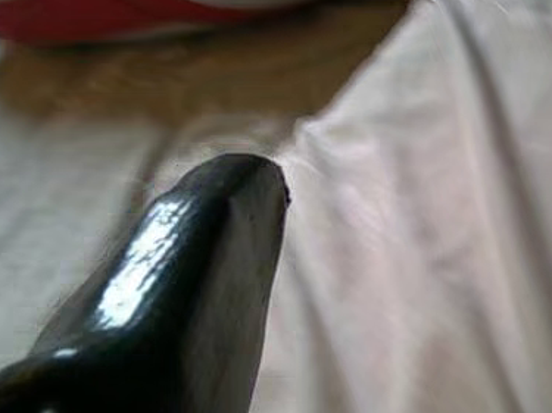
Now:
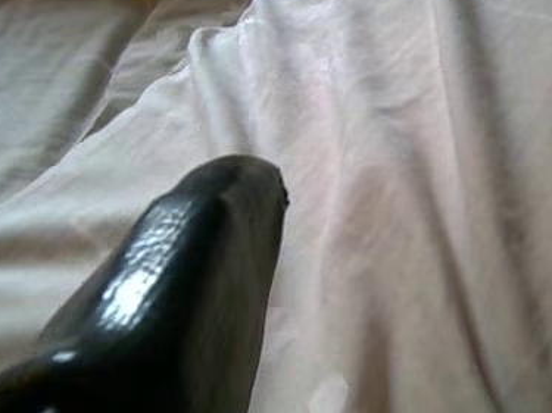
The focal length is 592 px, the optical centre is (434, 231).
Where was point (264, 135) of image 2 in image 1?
[323, 286]
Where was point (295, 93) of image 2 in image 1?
[348, 239]
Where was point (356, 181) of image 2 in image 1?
[422, 339]
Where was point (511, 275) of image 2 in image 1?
out of view
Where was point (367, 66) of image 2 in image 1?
[415, 212]
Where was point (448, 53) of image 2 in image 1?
[493, 200]
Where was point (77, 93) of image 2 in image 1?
[119, 215]
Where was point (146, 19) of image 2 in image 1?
[179, 138]
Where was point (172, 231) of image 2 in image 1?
on the gripper
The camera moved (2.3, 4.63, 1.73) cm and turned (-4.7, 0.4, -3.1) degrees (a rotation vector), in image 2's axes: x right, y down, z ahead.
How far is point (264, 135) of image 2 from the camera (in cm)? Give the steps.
Match in image 1: (323, 286)
Lens distortion: small
With the camera's turn undone = (323, 286) rotated by (4.7, -0.4, 3.1) degrees = (318, 231)
Parallax in y = 231 - 135 = 96 px
Pixels from centre = 231 - 231 = 0 px
Depth = (focal length * move down - pixels from centre * move ahead) / parallax = (592 * 4.63 - 0 * 1.73) / 96 = (2740.96 - 0) / 96 = 2740.96 / 96 = 28.6 cm
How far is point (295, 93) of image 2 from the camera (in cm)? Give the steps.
Match in image 1: (348, 239)
Lens distortion: small
With the camera's turn undone = (348, 239) rotated by (4.7, -0.4, 3.1) degrees = (345, 186)
Parallax in y = 186 - 93 = 93 px
Pixels from centre = 186 - 231 = -45 px
Depth = (focal length * move down - pixels from centre * move ahead) / parallax = (592 * 4.63 - (-45) * 1.73) / 93 = (2740.96 - (-77.85)) / 93 = 2818.81 / 93 = 30.3 cm
